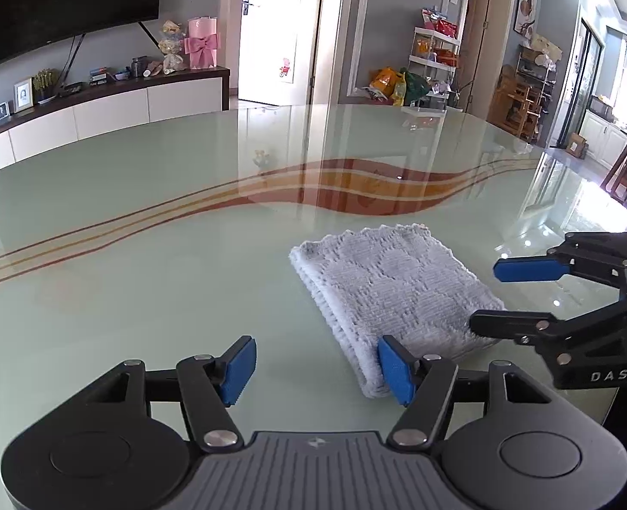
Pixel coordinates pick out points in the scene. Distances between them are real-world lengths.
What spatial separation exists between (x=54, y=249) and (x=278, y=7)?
2.567 m

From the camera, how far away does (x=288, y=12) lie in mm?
1918

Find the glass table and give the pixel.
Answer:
[141, 272]

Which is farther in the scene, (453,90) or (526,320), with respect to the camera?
(453,90)

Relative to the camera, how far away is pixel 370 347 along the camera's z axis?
0.153 m

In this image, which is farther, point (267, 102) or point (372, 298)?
point (267, 102)

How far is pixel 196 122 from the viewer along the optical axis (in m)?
0.484

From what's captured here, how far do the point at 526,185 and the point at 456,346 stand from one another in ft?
1.378

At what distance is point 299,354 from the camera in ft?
0.559

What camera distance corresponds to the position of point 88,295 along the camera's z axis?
0.599 ft

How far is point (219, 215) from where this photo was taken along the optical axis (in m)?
0.268

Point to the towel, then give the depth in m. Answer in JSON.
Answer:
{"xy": [393, 291], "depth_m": 0.186}

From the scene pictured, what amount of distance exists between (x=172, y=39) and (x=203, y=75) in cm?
33.8

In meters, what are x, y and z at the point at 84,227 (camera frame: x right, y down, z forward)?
(-0.210, -0.027, 0.241)

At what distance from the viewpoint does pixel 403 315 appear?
172 mm

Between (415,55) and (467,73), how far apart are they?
1087mm

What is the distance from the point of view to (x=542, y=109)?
104.87 inches

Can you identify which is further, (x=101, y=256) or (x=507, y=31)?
(x=507, y=31)

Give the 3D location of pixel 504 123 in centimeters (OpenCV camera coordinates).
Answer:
(209.7, -147.5, 289.1)
